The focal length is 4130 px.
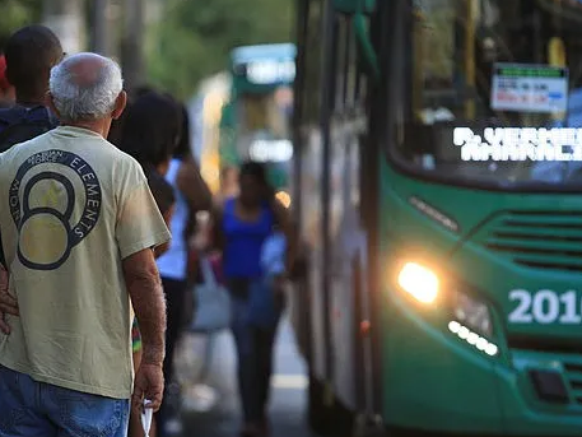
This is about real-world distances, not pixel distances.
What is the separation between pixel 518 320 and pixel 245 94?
184 ft

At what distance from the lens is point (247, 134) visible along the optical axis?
7288 cm

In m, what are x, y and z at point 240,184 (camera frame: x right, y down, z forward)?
(-0.32, -0.22, 26.05)

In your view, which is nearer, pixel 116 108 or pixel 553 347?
pixel 116 108

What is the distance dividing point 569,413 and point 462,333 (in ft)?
1.87

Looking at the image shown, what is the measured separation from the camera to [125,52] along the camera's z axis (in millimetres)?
62896

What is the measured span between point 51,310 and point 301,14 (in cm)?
1594

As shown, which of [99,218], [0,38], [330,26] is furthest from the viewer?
[0,38]

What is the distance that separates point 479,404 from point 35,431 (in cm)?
619

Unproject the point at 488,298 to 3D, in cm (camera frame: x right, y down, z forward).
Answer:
(84, 34, 1763)

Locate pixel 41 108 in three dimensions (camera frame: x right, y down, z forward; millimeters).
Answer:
(-832, -365, 13769)

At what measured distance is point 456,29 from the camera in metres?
18.4

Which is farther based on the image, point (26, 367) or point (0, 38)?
point (0, 38)

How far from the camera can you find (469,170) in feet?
58.7

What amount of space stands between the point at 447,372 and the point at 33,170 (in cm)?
648

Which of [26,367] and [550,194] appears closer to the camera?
[26,367]

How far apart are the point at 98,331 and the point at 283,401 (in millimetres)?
19942

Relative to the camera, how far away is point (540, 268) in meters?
17.6

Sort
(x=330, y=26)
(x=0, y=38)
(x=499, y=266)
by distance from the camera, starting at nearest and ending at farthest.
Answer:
(x=499, y=266), (x=330, y=26), (x=0, y=38)

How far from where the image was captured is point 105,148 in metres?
11.6

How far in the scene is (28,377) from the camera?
11626 mm

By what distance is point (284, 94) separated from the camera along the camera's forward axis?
71.5m

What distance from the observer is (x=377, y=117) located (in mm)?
18646
